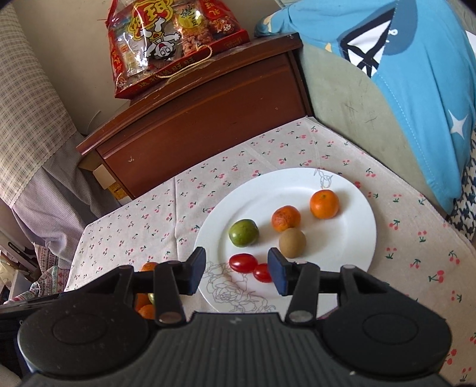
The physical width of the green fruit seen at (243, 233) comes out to 3.2 cm.
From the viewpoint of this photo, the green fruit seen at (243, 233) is 23.0 cm away.
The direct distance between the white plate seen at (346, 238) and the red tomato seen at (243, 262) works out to 10.4 cm.
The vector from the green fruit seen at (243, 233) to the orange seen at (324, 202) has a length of 9.0 cm.
